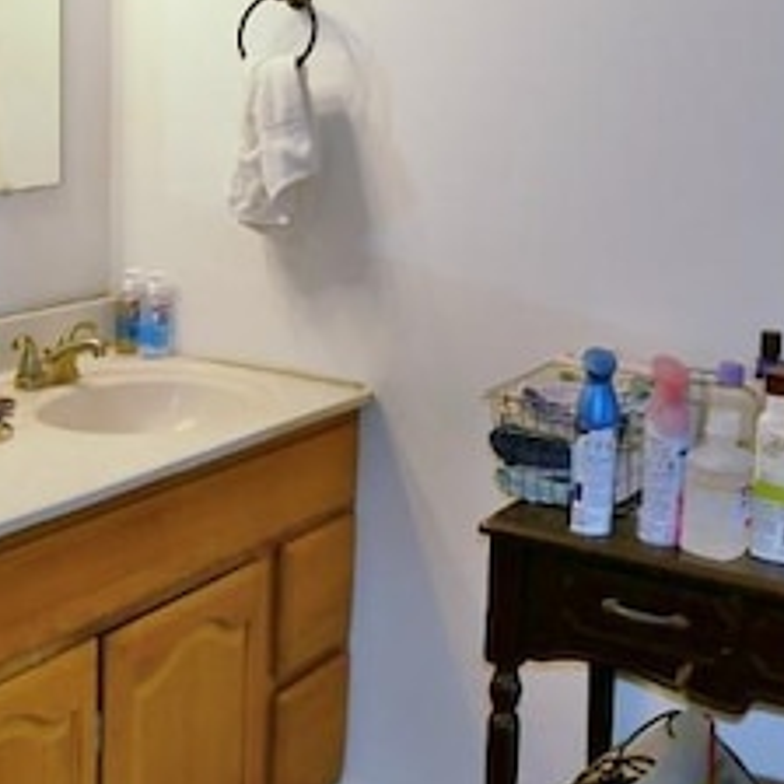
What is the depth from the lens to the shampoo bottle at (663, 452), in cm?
196.9
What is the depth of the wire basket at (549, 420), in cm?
210.9
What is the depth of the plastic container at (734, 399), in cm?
202.8
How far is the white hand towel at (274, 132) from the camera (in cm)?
253.9
